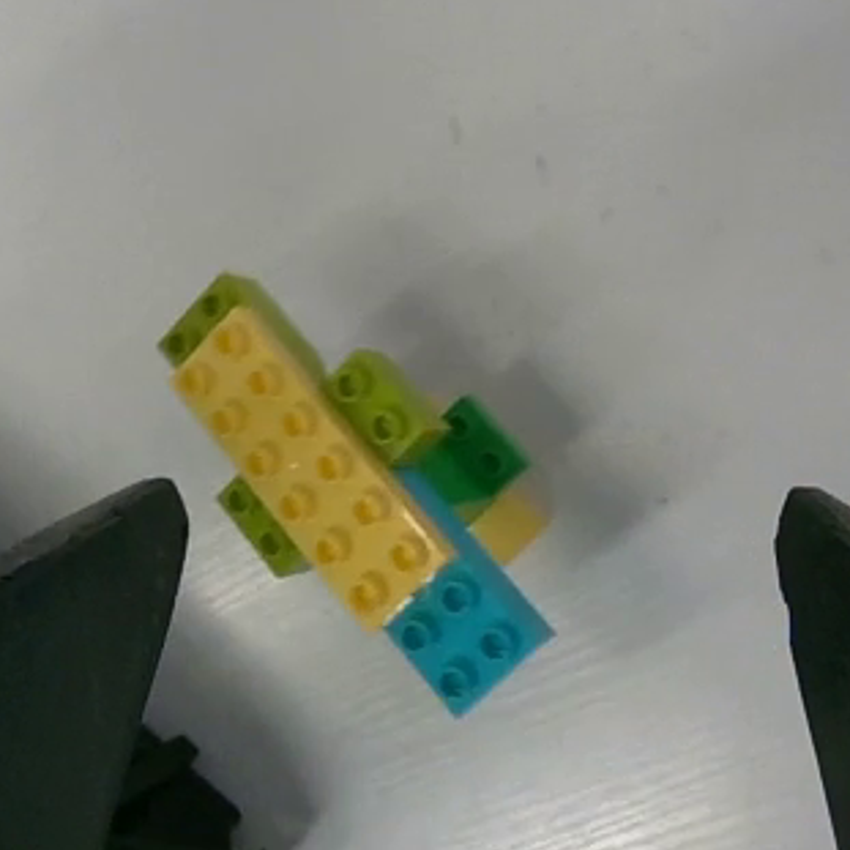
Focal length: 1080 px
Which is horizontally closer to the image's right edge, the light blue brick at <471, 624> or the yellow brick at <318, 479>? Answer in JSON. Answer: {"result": "the light blue brick"}
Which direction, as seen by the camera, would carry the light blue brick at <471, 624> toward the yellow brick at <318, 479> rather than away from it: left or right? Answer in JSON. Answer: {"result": "left"}
